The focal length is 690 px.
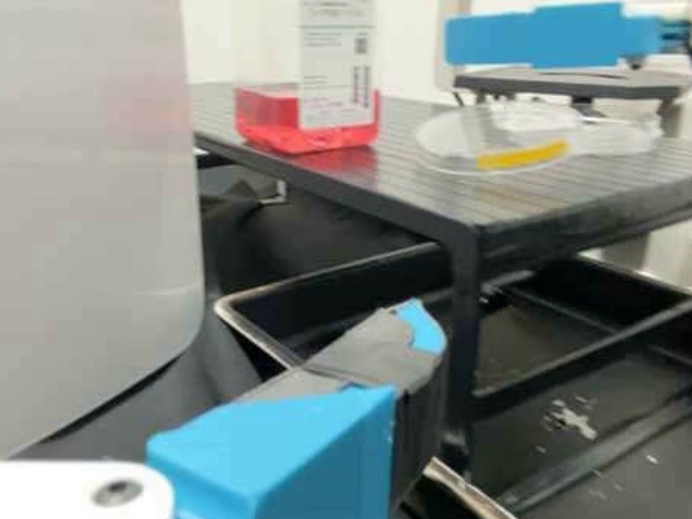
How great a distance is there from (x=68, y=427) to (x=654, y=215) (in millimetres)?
332

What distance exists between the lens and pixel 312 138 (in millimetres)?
398

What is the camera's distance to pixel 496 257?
0.272 meters

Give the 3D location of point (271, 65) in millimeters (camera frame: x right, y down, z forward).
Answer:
(-43, -110, 390)

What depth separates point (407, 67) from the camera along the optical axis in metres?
1.003

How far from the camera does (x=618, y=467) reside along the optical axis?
1.214ft

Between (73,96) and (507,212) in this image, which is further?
(73,96)

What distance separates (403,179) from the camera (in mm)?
339

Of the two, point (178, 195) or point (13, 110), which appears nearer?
point (13, 110)

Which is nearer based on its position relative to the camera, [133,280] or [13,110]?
[13,110]

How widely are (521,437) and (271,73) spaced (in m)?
0.249

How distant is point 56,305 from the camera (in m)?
0.367

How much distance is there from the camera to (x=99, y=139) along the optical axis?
36.6 centimetres

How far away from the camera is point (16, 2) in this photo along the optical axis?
1.028ft

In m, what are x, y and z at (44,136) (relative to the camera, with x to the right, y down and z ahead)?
(-0.150, -0.061, 0.339)

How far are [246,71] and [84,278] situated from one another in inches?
6.01

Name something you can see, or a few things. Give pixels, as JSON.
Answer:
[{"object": "flat clear dish", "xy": [502, 141]}]

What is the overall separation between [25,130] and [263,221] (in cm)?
43.6
